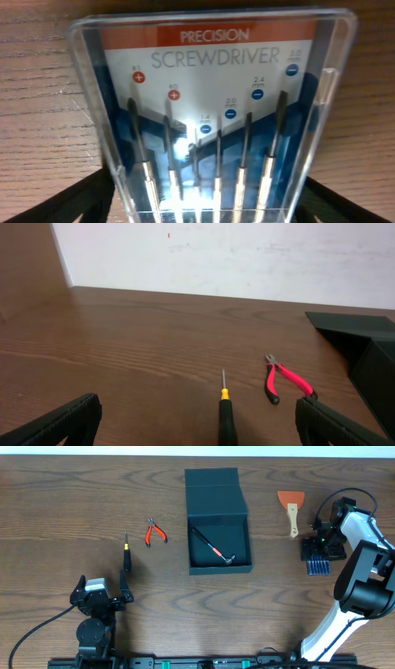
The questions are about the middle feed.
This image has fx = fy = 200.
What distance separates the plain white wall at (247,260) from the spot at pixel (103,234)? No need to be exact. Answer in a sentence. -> The actual distance between the plain white wall at (247,260) and the spot at pixel (103,234) is close to 0.43m.
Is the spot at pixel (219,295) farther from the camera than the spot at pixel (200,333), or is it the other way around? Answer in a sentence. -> Between the spot at pixel (219,295) and the spot at pixel (200,333), the one lying at greater depth is the spot at pixel (219,295).
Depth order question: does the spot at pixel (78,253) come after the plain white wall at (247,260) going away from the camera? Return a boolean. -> True
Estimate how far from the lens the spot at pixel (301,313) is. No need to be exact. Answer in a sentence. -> The range from the camera to the spot at pixel (301,313) is 0.53m.
